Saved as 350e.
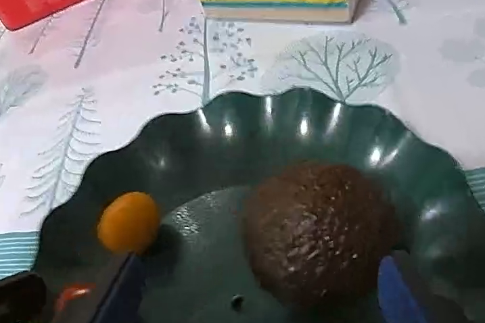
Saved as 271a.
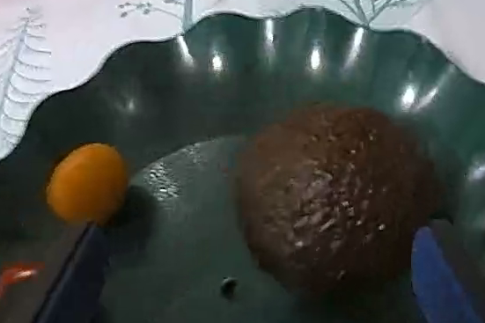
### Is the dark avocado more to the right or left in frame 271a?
right

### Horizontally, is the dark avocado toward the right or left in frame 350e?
right

